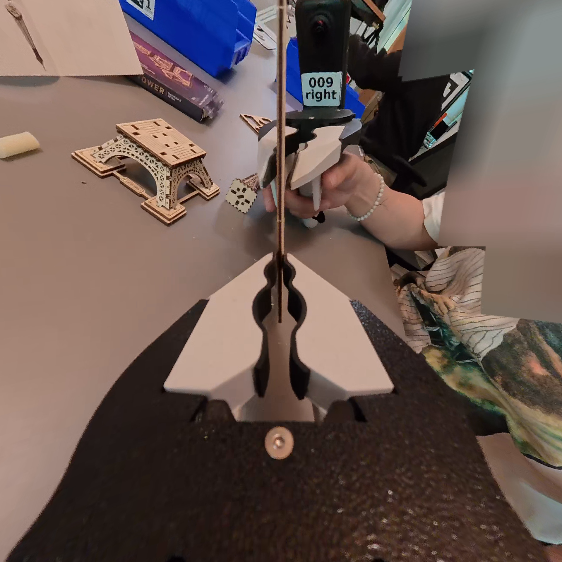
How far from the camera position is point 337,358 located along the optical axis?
0.073 m

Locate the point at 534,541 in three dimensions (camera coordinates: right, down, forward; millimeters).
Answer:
(45, 46, 41)

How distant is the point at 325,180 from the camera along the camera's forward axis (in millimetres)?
220

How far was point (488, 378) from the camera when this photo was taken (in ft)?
0.864

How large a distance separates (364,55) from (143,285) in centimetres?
125.5

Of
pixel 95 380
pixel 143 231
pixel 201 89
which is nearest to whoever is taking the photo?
pixel 95 380

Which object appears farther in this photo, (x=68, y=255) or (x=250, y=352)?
(x=68, y=255)

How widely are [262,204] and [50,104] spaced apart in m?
0.197

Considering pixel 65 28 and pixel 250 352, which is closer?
pixel 250 352

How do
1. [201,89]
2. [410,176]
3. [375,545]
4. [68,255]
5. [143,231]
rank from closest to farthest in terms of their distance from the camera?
[375,545] → [68,255] → [143,231] → [201,89] → [410,176]

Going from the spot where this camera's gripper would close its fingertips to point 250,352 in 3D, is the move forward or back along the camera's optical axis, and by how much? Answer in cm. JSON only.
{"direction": "back", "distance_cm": 7.8}

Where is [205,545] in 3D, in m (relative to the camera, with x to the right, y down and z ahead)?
(-0.012, 0.042, 0.038)

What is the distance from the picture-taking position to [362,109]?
70.4 centimetres

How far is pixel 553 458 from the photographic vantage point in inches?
8.28

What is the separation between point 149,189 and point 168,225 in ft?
0.134

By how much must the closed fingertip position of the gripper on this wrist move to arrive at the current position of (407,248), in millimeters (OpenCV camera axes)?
(235, -46, 283)

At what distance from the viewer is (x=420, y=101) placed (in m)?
0.972

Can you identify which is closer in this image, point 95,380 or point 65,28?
point 95,380

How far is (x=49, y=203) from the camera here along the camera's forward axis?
151 mm

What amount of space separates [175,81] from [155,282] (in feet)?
0.962

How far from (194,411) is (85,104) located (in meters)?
0.297

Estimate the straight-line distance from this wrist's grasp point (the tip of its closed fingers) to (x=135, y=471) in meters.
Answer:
0.122

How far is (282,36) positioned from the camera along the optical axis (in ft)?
0.330

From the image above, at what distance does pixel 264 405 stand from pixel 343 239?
26.4cm

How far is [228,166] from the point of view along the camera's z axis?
0.951 ft

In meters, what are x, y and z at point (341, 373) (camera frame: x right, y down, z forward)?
(0.018, 0.027, 0.069)

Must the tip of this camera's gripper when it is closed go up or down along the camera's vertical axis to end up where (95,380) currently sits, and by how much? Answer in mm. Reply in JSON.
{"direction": "down", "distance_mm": 63}
